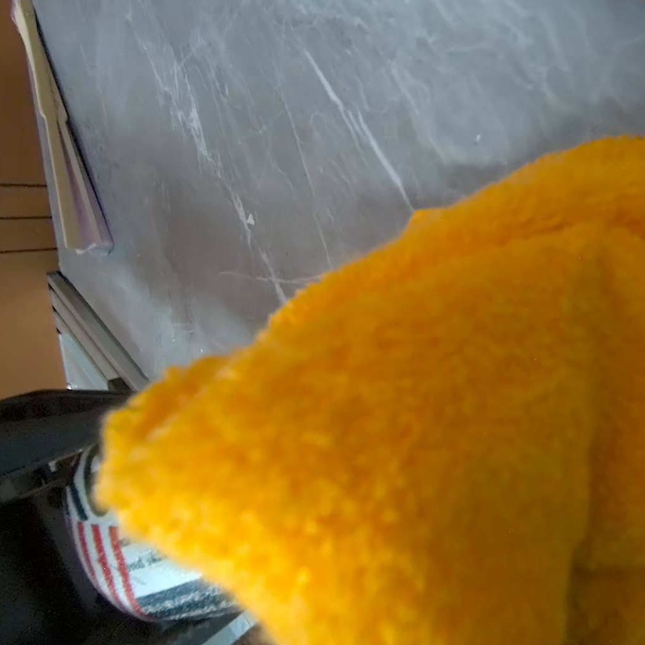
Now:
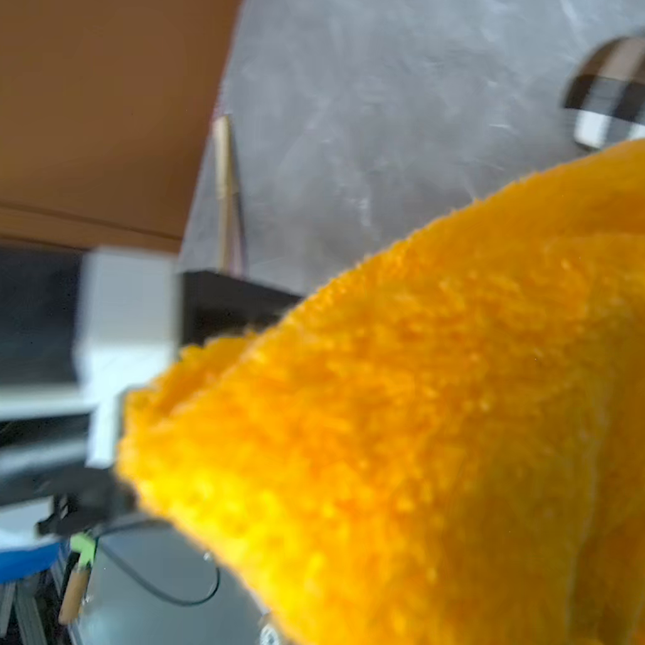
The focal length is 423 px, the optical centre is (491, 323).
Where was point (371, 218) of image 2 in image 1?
[206, 142]
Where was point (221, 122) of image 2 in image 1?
[20, 7]
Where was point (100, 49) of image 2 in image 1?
out of view
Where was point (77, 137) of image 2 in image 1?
out of view
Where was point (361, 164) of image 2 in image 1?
[176, 50]
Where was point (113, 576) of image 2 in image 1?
hidden
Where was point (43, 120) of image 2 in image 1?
out of view
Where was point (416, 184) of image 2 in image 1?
[245, 75]
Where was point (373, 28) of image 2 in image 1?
out of view
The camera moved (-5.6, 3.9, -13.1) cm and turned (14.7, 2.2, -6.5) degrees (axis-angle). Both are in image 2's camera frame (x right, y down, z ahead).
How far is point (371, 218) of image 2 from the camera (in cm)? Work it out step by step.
Same point in image 1: (206, 142)
Lens distortion: small, but non-square pixels can throw off triangulation
Depth by eye: about 38.7 cm
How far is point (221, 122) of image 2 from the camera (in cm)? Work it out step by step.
Same point in image 1: (20, 7)
Lens distortion: small, but non-square pixels can throw off triangulation
Depth by eye: about 54.6 cm
